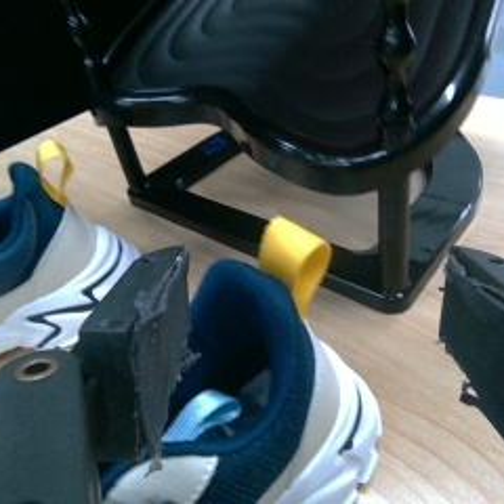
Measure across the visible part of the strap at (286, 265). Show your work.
Physical size ≈ 2.4 cm
Endpoints: (259, 253), (319, 279)
Size in pixels = √((319 - 259)² + (279 - 253)²) = 65 px
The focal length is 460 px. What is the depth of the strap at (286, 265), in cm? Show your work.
Depth = focal length · physical size / size in pixels = 460 · 2.4 / 65 = 17.0 cm
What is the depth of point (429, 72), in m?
0.22
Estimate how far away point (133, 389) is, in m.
0.07
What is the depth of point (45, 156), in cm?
25.0
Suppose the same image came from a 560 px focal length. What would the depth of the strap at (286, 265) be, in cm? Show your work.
Depth = focal length · physical size / size in pixels = 560 · 2.4 / 65 = 20.7 cm
